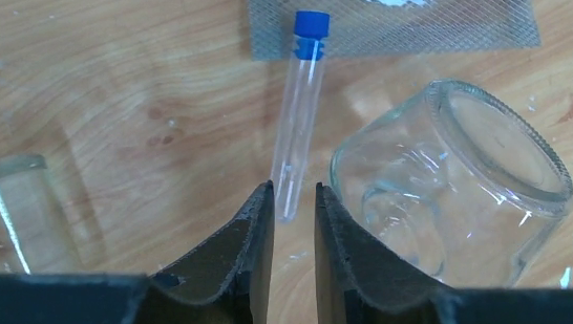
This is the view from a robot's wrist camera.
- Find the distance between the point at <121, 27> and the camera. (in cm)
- 16.8 centimetres
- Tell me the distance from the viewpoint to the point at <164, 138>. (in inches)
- 7.1 inches
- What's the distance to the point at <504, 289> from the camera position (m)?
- 0.034 metres
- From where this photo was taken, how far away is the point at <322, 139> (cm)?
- 19.1 centimetres
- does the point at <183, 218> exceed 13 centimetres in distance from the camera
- yep
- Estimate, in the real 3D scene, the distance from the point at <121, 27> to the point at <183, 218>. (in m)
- 0.078 metres
